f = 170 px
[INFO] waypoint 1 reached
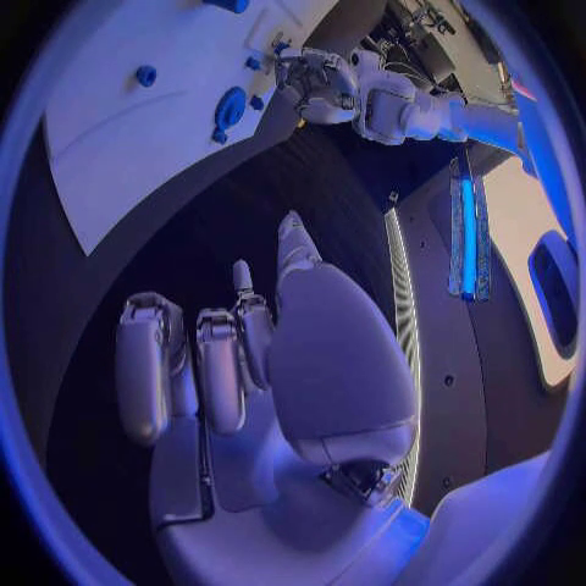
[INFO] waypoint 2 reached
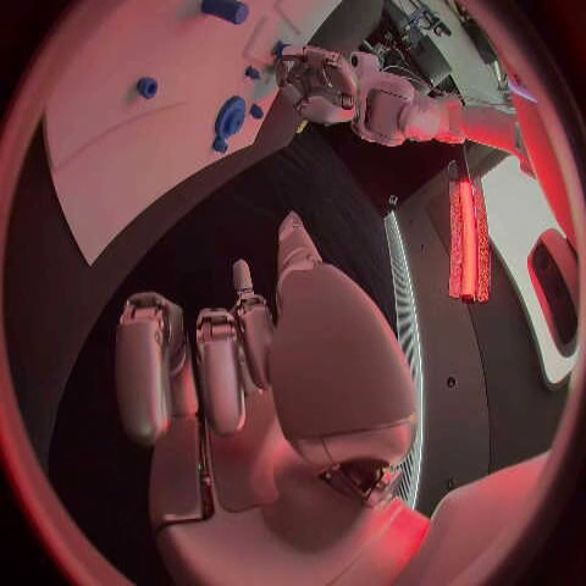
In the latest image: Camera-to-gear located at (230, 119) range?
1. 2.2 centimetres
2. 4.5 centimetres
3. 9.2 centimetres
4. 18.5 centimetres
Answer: 4
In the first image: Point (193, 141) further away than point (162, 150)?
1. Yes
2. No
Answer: 1
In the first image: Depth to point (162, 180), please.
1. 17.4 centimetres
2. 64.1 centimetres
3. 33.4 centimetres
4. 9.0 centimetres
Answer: 1
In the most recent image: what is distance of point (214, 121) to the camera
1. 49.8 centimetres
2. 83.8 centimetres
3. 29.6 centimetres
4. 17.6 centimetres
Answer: 4
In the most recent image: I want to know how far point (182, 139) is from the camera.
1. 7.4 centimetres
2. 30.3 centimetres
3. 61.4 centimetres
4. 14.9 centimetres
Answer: 4
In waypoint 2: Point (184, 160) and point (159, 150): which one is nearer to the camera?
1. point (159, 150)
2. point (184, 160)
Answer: 1
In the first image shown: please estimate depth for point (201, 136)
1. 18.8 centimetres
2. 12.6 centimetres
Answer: 1
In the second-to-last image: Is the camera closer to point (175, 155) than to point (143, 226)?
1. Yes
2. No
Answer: 1
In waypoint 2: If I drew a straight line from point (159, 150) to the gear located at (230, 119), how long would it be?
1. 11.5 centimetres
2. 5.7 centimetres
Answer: 1
